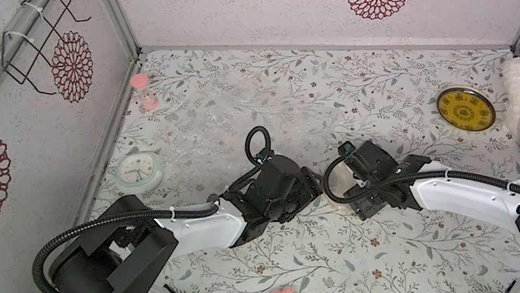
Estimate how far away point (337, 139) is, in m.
1.033
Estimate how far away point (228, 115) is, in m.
1.073
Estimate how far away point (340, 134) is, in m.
1.047
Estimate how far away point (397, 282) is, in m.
0.820
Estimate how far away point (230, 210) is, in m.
0.634
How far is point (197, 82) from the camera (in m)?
1.159
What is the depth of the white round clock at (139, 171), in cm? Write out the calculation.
Physical size ≈ 11.2 cm
Edge pixels: (116, 171), (162, 171)
Size in pixels = 162 − 116 = 46 px
Focal length ≈ 410 px
Depth = focal length × physical size ÷ size in pixels = 410 × 11.2 ÷ 46 = 99.8 cm
